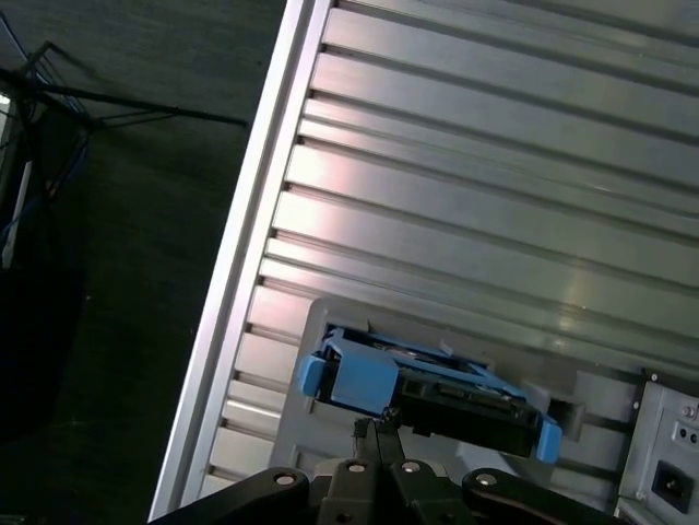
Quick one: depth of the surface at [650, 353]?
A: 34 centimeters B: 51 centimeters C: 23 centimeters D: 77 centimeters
A
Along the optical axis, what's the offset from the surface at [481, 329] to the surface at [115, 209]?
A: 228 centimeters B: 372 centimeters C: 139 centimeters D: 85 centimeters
D
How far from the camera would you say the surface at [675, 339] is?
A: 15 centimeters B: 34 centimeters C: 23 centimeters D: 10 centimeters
B
